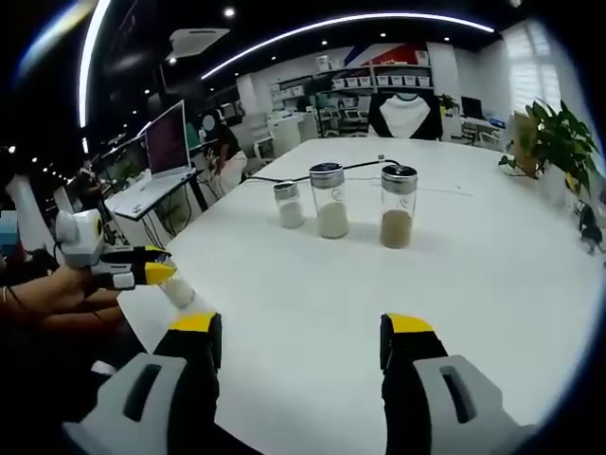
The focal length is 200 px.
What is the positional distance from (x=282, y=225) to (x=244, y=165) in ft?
6.35

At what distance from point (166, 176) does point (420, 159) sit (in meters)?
0.96

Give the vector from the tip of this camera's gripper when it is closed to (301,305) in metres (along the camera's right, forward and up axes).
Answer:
(-0.010, 0.125, -0.050)

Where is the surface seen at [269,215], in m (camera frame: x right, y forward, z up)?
(-0.074, 0.467, 0.027)

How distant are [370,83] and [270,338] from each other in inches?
199.46

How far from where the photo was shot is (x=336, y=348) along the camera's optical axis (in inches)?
7.60

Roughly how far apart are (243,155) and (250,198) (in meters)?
1.75

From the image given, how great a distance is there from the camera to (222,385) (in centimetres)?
16.7

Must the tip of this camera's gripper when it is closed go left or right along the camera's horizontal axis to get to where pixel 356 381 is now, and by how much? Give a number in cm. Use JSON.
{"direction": "right", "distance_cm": 4.7}

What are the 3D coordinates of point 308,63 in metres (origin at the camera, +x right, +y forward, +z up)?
(0.198, 3.877, 4.214)

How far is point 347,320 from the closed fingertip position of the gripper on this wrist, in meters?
0.12

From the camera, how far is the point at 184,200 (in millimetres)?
1858

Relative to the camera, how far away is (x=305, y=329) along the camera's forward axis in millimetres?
222

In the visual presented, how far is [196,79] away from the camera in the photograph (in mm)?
1332

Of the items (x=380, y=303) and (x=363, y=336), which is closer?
(x=363, y=336)

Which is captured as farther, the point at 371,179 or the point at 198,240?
the point at 371,179

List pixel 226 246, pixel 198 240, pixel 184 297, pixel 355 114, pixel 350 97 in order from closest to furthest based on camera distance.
pixel 184 297 < pixel 226 246 < pixel 198 240 < pixel 355 114 < pixel 350 97

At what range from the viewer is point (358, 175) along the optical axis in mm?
556

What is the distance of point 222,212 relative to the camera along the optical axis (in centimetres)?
53.5

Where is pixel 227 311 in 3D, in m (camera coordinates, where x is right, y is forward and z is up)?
(-0.108, 0.263, -0.125)

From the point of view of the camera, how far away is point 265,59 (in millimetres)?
3970

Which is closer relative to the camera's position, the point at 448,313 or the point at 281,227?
the point at 448,313

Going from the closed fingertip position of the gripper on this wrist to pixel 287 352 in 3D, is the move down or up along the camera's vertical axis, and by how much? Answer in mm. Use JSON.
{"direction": "down", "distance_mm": 91}

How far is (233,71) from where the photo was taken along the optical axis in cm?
418.7

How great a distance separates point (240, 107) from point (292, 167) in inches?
212.32

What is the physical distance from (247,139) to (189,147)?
3.243ft

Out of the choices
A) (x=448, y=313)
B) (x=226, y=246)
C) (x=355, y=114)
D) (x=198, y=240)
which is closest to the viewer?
(x=448, y=313)
